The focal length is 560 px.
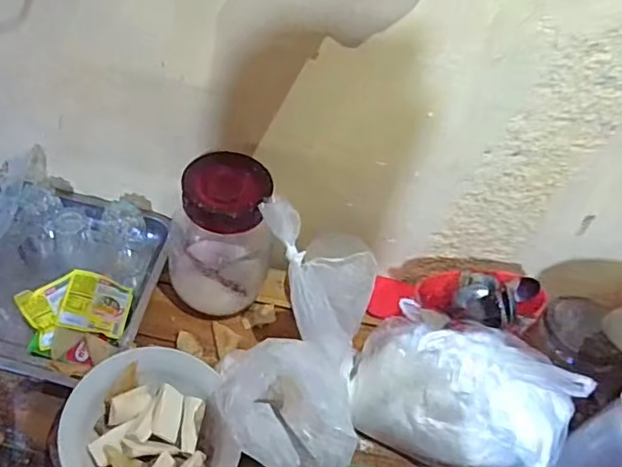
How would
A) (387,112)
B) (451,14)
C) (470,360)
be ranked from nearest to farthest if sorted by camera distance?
(451,14) < (470,360) < (387,112)

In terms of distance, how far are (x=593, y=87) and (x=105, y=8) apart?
49.6 centimetres

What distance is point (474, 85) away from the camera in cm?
61.5

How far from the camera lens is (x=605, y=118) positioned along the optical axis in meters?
0.631

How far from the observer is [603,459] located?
1.928ft

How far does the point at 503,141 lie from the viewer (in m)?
0.662

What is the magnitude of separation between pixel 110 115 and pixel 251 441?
1.457 ft

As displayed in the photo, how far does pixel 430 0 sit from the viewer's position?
550 millimetres

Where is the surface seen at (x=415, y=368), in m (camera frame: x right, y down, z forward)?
(0.103, 0.141, 0.630)

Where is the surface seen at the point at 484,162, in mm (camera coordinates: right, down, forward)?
(185, -79, 686)

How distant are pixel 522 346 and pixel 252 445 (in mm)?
308

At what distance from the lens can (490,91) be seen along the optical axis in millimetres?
619

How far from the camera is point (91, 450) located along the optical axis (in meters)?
0.571

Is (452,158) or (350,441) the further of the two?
(452,158)

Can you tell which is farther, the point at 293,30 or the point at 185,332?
the point at 185,332

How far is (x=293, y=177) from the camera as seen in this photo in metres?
0.779

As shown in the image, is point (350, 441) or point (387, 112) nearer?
point (350, 441)

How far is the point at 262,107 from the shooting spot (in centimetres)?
65.6

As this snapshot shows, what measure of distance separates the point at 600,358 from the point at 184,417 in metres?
0.457

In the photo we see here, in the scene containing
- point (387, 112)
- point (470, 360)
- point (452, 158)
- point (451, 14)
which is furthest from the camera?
point (387, 112)

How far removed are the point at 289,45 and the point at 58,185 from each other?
42.3 cm

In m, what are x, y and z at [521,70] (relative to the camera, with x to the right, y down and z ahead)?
(0.195, -0.157, 0.599)

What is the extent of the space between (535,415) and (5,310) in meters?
0.663
